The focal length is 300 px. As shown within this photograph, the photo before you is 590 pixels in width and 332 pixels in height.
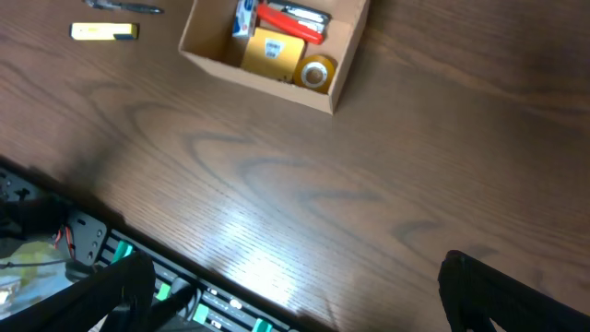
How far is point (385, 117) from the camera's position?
40.9 cm

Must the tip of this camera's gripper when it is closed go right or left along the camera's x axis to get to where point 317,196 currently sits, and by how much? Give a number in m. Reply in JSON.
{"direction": "right", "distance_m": 0.036}

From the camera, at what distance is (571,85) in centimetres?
37.4

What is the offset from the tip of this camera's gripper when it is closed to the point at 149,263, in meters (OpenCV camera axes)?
(-0.045, -0.004, -0.001)

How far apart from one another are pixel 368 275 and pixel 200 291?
0.237 meters

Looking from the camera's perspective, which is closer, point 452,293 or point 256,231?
point 452,293

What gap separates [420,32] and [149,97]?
409mm

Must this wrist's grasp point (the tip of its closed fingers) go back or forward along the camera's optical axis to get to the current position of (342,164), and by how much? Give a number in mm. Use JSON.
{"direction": "forward", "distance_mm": 322}

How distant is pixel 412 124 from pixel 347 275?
0.224 m

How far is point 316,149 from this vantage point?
42.3cm

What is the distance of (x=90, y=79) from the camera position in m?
0.484

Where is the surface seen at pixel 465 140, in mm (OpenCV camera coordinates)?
(228, -32, 392)

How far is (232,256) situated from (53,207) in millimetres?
279

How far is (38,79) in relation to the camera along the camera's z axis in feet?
1.639

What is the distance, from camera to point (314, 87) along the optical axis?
417 millimetres

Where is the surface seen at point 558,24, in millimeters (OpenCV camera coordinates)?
(339, -179, 378)

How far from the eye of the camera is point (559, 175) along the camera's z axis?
1.225 ft

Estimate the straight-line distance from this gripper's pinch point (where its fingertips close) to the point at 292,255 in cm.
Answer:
34.3

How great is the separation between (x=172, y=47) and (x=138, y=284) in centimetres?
45.5

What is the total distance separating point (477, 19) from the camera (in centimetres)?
39.3

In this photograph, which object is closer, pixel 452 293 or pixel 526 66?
pixel 452 293

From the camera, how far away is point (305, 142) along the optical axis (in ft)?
1.396

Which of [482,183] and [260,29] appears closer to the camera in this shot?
[482,183]

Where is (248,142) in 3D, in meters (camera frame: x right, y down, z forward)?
(-0.064, -0.033, 0.439)

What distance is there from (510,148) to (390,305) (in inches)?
10.20
